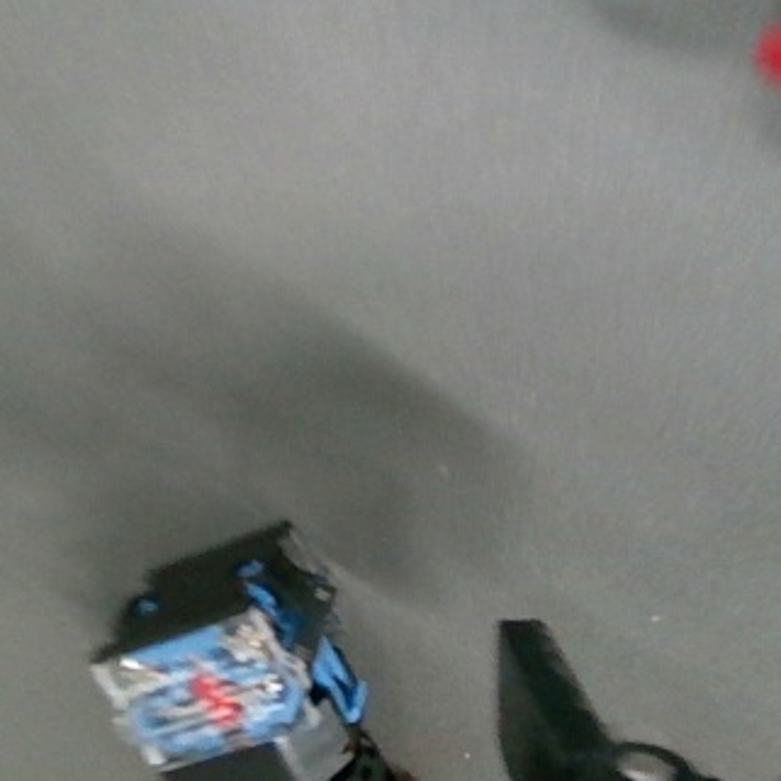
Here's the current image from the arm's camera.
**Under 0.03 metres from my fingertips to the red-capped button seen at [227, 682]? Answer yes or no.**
Yes.

